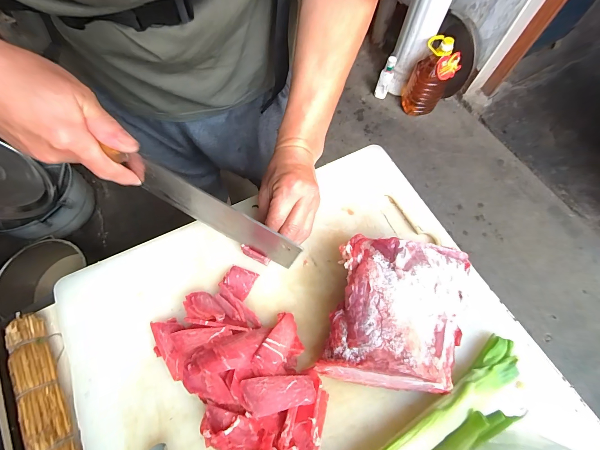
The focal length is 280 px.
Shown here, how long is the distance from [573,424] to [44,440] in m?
0.525

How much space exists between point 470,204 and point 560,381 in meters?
1.070

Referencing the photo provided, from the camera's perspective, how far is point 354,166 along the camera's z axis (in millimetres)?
399

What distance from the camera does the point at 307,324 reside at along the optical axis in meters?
0.316

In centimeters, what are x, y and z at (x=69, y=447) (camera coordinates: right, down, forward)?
(-21.3, 20.6, 25.6)

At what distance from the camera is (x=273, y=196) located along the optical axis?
0.976ft

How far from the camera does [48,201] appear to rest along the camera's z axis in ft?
3.376

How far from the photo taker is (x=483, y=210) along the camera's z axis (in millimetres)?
1202

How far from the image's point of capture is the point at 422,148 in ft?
4.463

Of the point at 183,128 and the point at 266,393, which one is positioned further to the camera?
the point at 183,128

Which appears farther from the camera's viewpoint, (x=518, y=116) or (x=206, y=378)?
(x=518, y=116)

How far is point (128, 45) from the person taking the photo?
27.8 cm

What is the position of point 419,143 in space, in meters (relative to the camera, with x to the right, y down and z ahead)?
(0.593, -0.406, 1.379)

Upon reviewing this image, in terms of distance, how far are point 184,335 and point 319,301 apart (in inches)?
5.90

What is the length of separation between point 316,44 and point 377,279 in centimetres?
26.2

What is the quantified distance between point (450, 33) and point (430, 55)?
0.117 meters

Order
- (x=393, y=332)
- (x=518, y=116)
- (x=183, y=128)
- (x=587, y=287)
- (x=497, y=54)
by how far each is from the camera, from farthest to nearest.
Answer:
(x=518, y=116), (x=497, y=54), (x=587, y=287), (x=183, y=128), (x=393, y=332)

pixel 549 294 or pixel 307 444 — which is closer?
pixel 307 444

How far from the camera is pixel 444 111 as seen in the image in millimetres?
1499

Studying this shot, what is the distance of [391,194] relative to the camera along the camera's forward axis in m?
0.385

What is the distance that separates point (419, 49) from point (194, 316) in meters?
1.482

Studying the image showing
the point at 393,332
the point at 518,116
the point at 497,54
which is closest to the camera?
the point at 393,332

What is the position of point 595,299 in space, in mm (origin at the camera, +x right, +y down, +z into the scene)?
(1136, 288, 1068)
